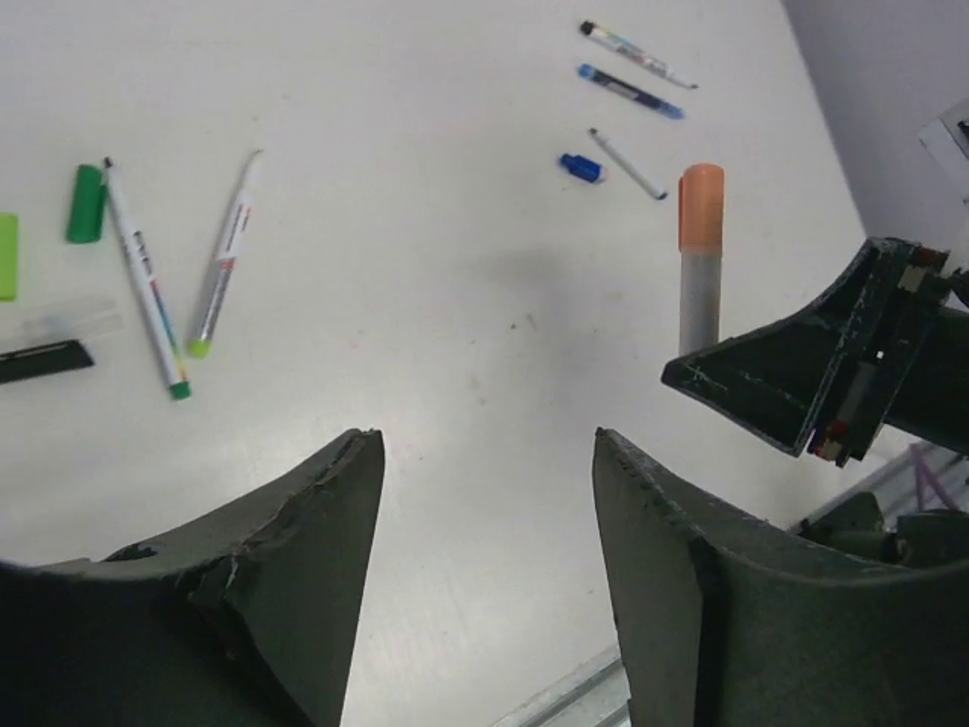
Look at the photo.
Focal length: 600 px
Q: Sweeping your eyes across this photo in one direction, from which side, left or right, should you start so that the orange cap seen at (701, 182) is seen before the dark green cap seen at (88, 197)?
A: right
Q: Someone faces the lens and wants the lime green cap seen at (197, 347). Starting from the orange cap seen at (701, 182), which way should they reach, their left or right?
A: right
Q: If the dark green cap seen at (88, 197) were pushed directly away from the centre of the photo, which way would it move in the image, right or left?
A: left
Q: Would a sideways shift to the camera's right take the gripper away from or toward the lime green cap seen at (197, 347)?
A: away from
